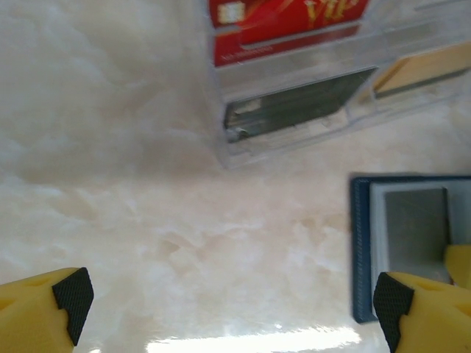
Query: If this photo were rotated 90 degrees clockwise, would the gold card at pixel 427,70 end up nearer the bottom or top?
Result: bottom
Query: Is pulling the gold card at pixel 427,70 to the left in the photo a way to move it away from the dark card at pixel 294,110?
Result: no
